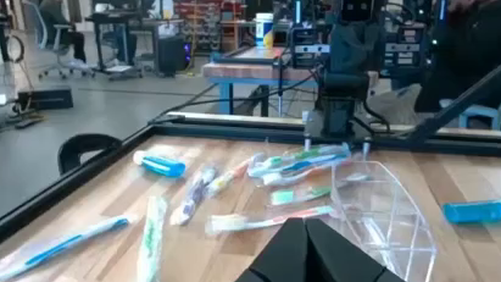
Query: Estimate how much forward motion is left before the fingertips draw even with the small blue bottle near (x=489, y=211).
1: 132 cm
2: 33 cm
3: 265 cm
4: 66 cm
Result: 2: 33 cm
Query: How far to the side of the end effector does the small blue bottle near (x=489, y=211) lie?
1: left by 26 cm
2: right by 26 cm
Result: 2: right by 26 cm
